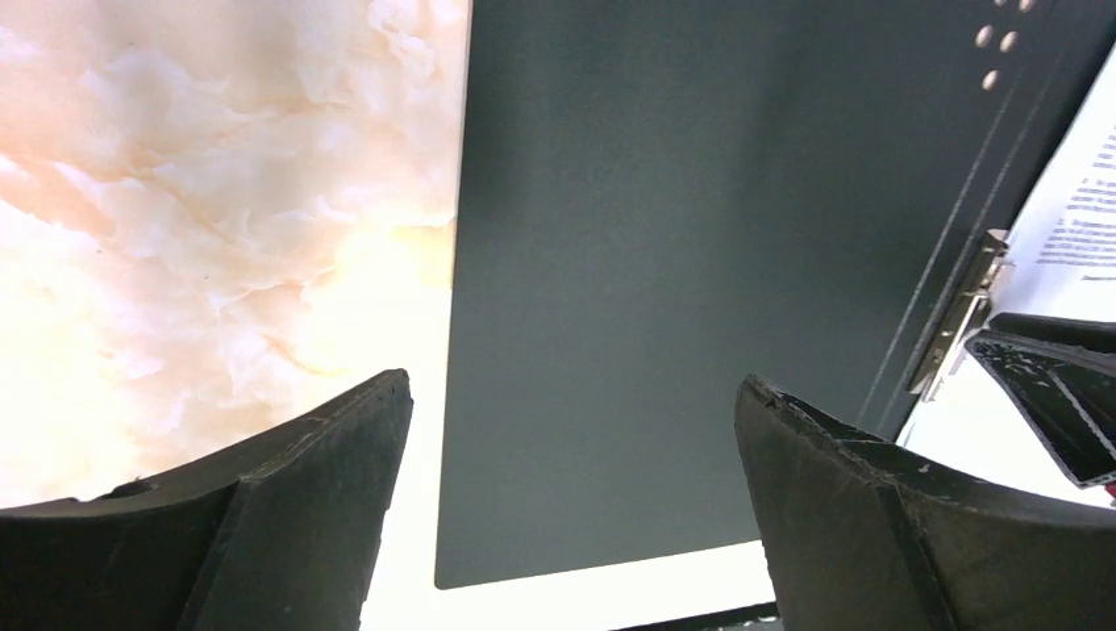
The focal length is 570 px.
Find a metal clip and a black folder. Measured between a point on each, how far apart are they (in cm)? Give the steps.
Metal clip: at (990, 270), depth: about 28.9 cm
Black folder: at (749, 163), depth: about 22.3 cm
Offset in the image plane: about 15.0 cm
Depth offset = 28.9 - 22.3 = 6.6 cm
Distance = sqrt(offset in the image plane^2 + depth offset^2) = sqrt(15.0^2 + 6.6^2) = 16.4 cm
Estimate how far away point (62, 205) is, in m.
0.162
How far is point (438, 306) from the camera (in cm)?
21.2
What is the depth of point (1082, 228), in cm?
29.8
